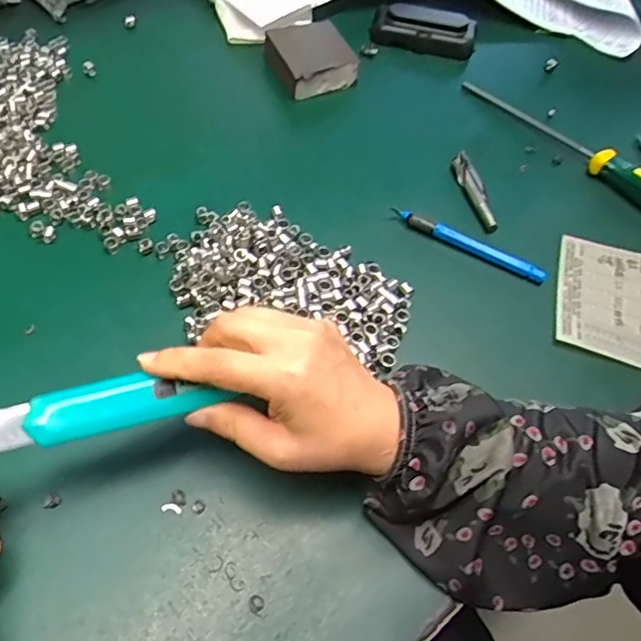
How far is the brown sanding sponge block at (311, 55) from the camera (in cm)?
54.0
